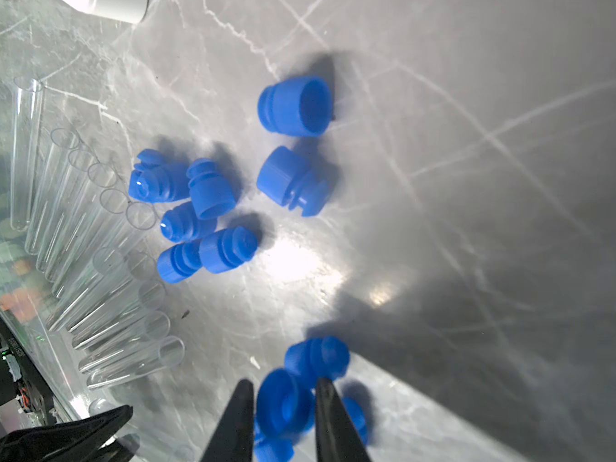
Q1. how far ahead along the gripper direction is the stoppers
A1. 2.3 centimeters

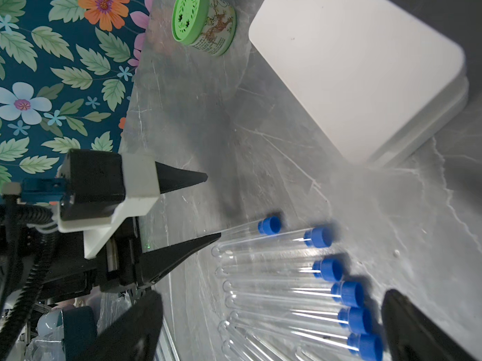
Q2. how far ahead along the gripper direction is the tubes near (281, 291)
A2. 8.5 centimeters

